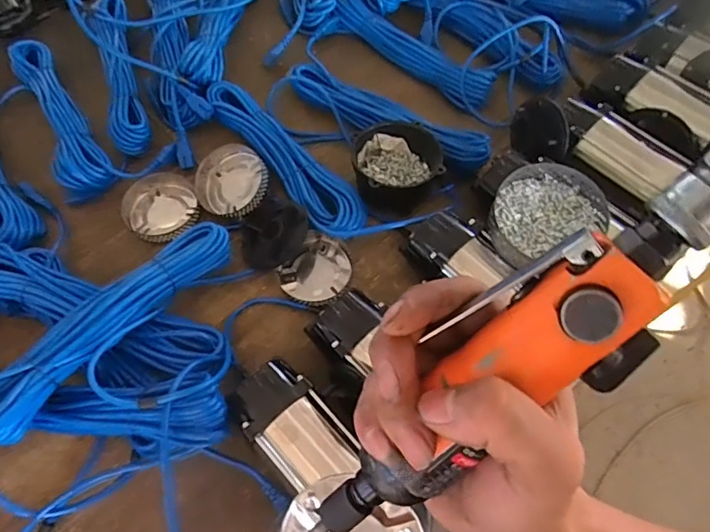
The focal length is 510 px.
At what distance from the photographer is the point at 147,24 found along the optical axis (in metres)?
0.909

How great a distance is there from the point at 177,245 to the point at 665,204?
0.584 metres

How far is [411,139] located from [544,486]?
0.658m

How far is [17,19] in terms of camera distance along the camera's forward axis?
94.4 centimetres

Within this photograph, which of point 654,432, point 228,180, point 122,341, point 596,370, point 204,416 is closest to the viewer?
point 596,370

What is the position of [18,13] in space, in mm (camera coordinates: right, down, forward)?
(-623, -467, 940)

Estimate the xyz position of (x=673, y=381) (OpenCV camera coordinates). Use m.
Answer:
(0.967, 0.350, 1.541)

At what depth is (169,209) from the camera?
0.775 m

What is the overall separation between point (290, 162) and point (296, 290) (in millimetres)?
194

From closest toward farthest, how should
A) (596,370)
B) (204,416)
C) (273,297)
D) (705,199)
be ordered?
1. (705,199)
2. (596,370)
3. (204,416)
4. (273,297)

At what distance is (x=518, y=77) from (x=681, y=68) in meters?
0.251

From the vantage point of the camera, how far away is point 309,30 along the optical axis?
0.918 m

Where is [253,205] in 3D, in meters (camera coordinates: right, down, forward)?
(-0.147, -0.088, 0.734)

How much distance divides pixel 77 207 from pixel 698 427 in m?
1.730

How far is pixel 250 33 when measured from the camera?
0.965 m

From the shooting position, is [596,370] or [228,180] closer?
[596,370]

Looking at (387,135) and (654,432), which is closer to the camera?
(387,135)

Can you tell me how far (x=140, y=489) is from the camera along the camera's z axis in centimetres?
59.1

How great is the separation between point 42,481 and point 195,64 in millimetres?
635

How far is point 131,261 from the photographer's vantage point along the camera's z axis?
739 millimetres

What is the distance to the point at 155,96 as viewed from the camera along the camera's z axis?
2.759ft

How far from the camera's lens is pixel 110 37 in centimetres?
89.2

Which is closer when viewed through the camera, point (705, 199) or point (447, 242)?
point (705, 199)
